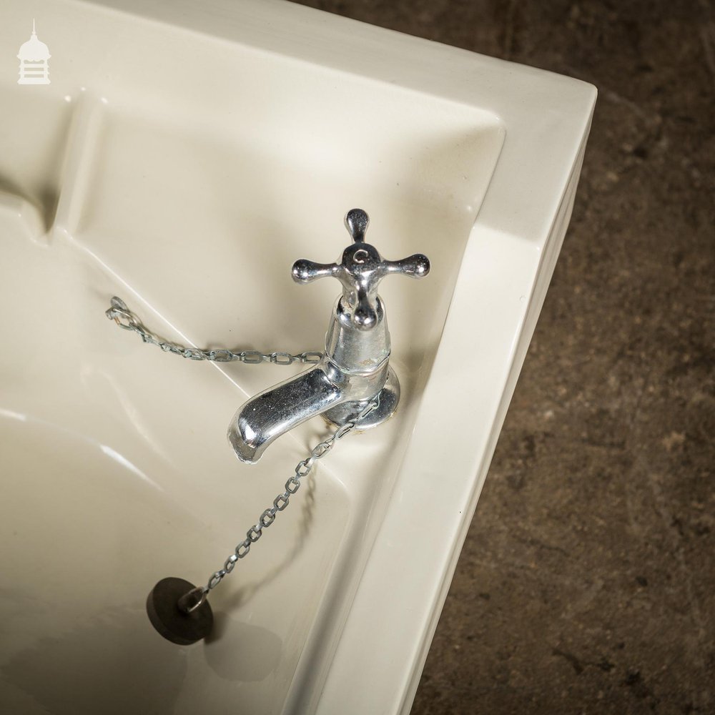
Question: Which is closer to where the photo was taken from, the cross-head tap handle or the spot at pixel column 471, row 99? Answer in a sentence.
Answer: Between the cross-head tap handle and the spot at pixel column 471, row 99, the one that comes first in depth is the cross-head tap handle.

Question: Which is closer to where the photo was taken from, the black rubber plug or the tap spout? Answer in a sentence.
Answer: Between the black rubber plug and the tap spout, the one that comes first in depth is the tap spout.

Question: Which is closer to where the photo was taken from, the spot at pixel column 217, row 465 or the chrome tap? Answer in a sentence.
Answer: Between the spot at pixel column 217, row 465 and the chrome tap, the one that comes first in depth is the chrome tap.

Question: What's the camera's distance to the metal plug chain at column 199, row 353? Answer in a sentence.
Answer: Along the camera's viewing axis, the metal plug chain at column 199, row 353 is 74.8 centimetres out.

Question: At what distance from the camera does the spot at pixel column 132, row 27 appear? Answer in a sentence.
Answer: The range from the camera to the spot at pixel column 132, row 27 is 75.9 centimetres.

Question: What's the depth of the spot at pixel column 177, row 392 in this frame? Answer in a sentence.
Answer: From where the picture was taken, the spot at pixel column 177, row 392 is about 78.6 centimetres away.

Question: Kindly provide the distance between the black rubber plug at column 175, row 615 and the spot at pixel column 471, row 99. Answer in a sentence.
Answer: The segment joining the black rubber plug at column 175, row 615 and the spot at pixel column 471, row 99 has a length of 37.6 centimetres.

